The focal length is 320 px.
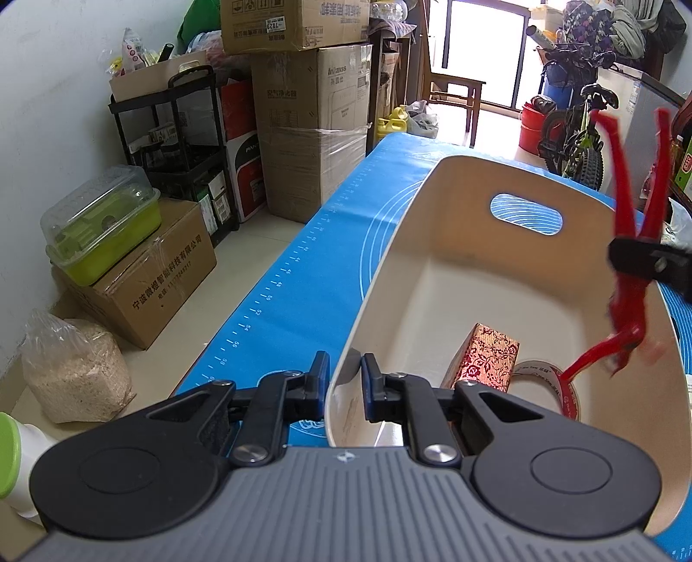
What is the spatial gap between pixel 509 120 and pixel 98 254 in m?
2.996

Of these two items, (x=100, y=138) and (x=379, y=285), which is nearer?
(x=379, y=285)

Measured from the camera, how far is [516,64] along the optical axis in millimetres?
2172

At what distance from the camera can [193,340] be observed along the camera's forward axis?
77.8 cm

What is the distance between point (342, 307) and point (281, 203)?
91.6 centimetres

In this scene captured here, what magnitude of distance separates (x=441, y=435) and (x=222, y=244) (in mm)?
1095

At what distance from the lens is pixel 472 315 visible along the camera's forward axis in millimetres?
287

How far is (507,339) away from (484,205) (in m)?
0.151

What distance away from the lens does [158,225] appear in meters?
0.742

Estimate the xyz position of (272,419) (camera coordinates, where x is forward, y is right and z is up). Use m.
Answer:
(0.071, -0.018, -0.032)

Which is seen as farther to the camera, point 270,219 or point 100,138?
point 270,219

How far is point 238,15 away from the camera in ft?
1.961

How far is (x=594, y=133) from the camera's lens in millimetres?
739

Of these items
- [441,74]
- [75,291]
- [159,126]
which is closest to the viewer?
[75,291]

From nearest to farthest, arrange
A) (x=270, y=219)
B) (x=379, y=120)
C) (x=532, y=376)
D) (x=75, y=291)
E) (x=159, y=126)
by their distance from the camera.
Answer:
(x=532, y=376)
(x=75, y=291)
(x=159, y=126)
(x=270, y=219)
(x=379, y=120)

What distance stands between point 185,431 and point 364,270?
277 mm

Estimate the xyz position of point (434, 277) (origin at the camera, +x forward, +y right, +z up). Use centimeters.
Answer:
(31.9, 8.6, 0.6)

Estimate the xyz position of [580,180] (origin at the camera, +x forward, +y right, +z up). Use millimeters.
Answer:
(582, 538, 241)

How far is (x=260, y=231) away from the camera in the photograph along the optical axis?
3.615 feet

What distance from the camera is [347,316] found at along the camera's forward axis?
287 mm

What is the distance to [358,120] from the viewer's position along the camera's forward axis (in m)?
1.058

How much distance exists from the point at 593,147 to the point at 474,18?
7.476 ft
